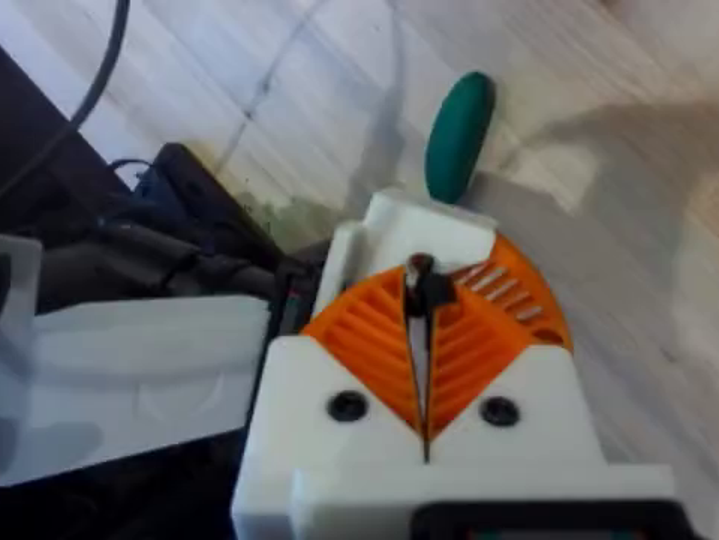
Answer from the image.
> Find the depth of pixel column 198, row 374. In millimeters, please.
220 mm
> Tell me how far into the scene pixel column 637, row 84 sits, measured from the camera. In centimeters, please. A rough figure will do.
32 cm
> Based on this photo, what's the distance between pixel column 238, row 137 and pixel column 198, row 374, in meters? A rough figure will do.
0.27 m
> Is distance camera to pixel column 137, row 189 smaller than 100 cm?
yes
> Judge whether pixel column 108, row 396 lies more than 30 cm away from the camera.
no
